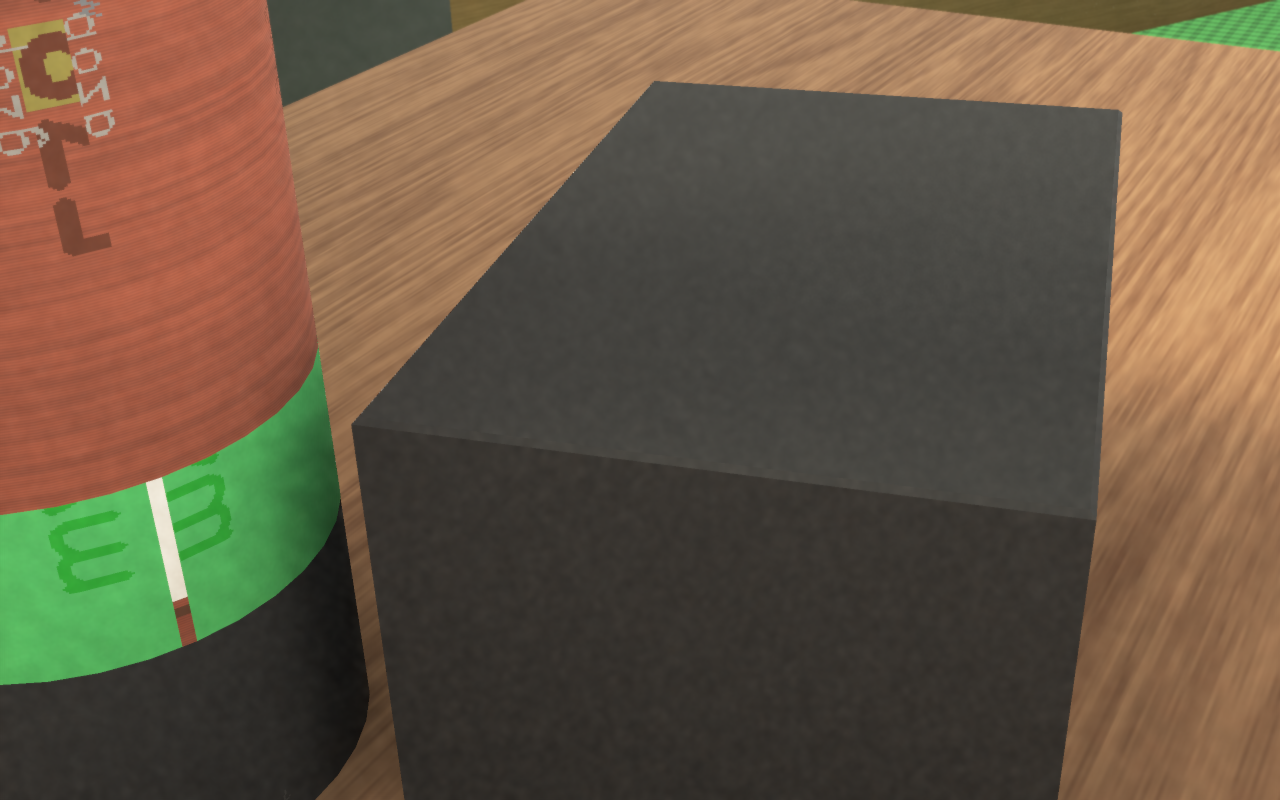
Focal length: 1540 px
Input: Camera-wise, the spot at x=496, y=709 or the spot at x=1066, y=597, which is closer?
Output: spot at x=1066, y=597
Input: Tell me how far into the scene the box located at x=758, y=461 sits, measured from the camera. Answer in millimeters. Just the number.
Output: 185
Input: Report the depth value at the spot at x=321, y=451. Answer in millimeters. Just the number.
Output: 229
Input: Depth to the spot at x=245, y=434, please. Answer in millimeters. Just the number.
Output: 208
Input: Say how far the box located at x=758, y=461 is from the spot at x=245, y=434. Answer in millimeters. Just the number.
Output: 71
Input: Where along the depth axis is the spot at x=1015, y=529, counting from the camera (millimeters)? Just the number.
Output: 177
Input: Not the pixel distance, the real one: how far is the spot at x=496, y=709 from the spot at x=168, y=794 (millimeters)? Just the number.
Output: 50
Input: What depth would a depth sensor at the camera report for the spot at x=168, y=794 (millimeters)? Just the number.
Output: 221
